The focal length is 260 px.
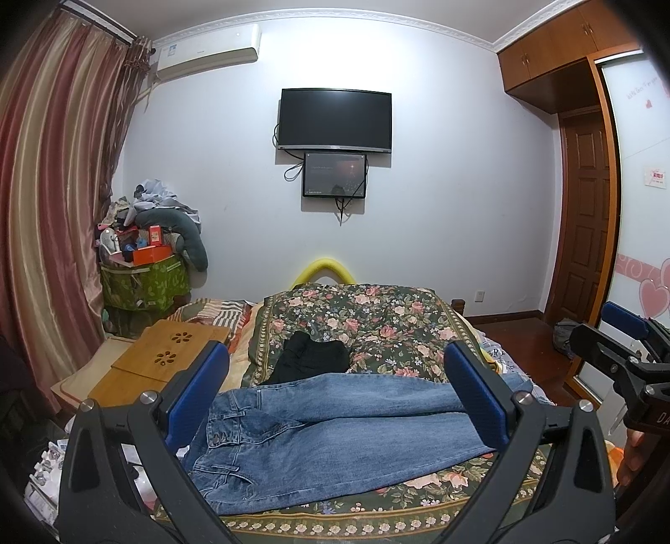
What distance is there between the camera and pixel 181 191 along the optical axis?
155.2 centimetres

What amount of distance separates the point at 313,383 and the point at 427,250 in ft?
4.88

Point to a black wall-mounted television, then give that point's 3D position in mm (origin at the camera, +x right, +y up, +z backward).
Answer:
(335, 119), at (-5, 964, -1446)

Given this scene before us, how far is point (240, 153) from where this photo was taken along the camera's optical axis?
5.004 ft

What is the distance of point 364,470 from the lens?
0.861ft

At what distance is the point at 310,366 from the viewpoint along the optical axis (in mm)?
691

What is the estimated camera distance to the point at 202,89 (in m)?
1.36

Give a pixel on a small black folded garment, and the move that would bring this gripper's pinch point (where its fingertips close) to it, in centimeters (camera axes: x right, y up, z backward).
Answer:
(312,360), offset (-6.9, -22.5, -58.2)

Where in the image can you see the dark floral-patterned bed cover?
(377, 318)

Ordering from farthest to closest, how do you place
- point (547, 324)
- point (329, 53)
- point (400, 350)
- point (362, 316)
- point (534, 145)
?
point (547, 324) > point (534, 145) > point (329, 53) > point (362, 316) > point (400, 350)

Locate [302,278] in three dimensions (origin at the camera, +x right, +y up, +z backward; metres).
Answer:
(-0.230, -0.052, -1.747)

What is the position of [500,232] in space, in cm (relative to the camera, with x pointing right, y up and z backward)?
(133.1, 31.1, -176.9)

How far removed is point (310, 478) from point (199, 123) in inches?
79.27

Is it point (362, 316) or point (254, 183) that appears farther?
point (254, 183)

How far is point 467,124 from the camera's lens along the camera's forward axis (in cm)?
153.3

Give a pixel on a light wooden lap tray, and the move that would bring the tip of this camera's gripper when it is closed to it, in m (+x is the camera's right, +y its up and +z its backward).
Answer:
(168, 360), offset (-0.521, -0.243, -0.509)

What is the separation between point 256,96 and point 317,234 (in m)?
1.10

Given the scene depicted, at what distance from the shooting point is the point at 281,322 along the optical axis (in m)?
0.87

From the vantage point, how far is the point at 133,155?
1.43m

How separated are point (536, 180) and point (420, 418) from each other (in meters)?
2.31

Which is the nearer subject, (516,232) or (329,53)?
(329,53)
